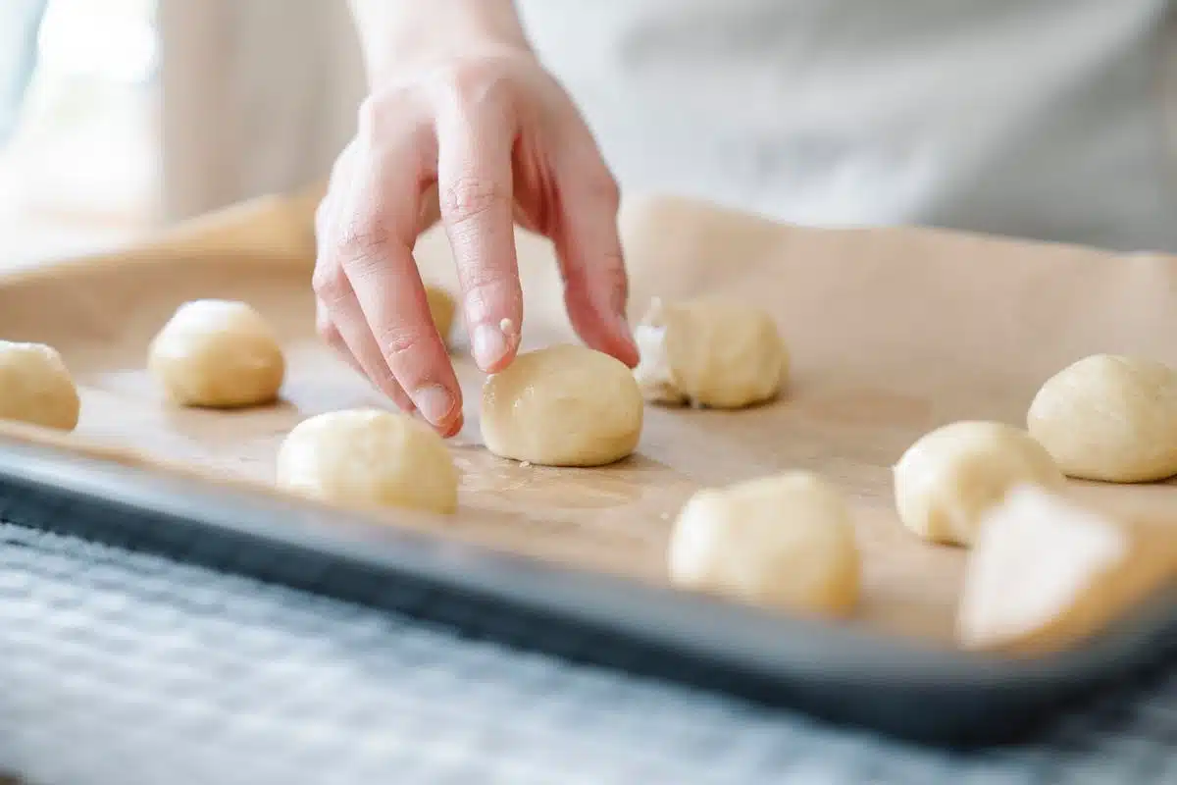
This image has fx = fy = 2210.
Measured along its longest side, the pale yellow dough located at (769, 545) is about 4.8 cm.
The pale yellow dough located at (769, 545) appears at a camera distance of 57.1 cm.
